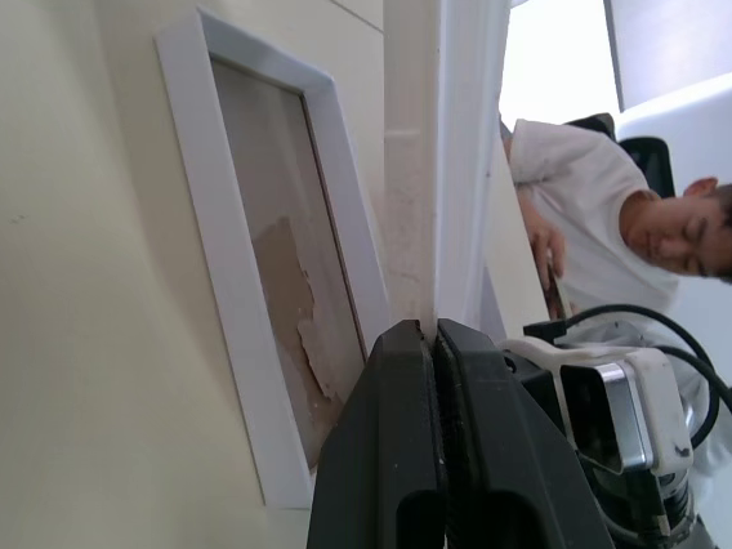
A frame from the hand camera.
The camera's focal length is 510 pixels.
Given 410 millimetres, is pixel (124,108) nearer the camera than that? Yes.
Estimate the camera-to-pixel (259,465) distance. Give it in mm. About 183 millimetres.
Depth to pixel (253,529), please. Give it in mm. About 173 millimetres.
